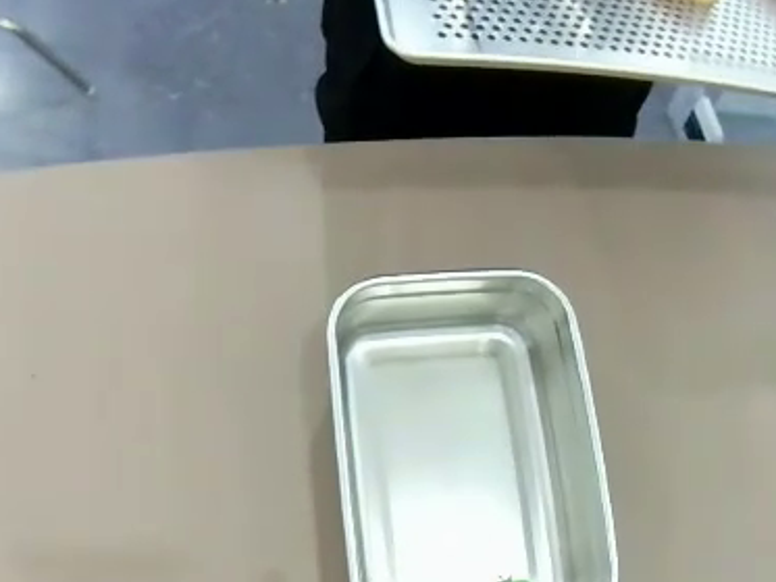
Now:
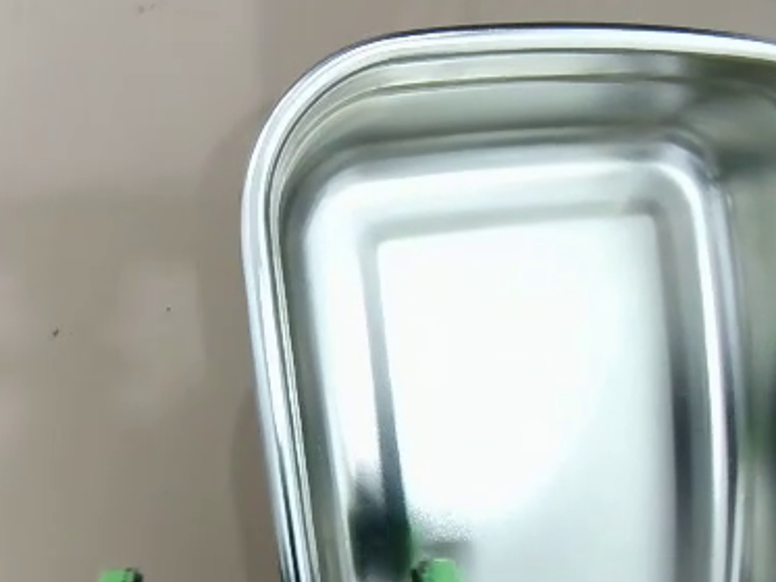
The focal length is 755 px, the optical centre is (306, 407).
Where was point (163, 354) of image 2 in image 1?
[275, 408]
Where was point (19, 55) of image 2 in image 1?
[222, 287]
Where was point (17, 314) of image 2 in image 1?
[215, 389]
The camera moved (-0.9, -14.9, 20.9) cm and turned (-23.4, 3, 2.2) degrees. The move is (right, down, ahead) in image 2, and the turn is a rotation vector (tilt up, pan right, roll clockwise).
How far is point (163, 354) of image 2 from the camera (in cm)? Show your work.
Same point in image 1: (275, 408)
Lens distortion: small
With the camera's turn undone = (275, 408) rotated by (23.4, -3, -2.2) degrees = (224, 83)
Shift in y = 83 - 354 = -271 px
Pixels from centre = 83 - 407 = -324 px
Depth = (focal length · move down - pixels from centre · move ahead) / shift = (755 · (-14.9) - (-324) · 20.9) / (-271) = (-11249.5 - (-6771.6)) / (-271) = -4477.9 / (-271) = 16.5 cm
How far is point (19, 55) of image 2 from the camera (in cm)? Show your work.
Same point in image 1: (222, 287)
Lens distortion: too large to triangulate
Depth ≈ 15.2 cm
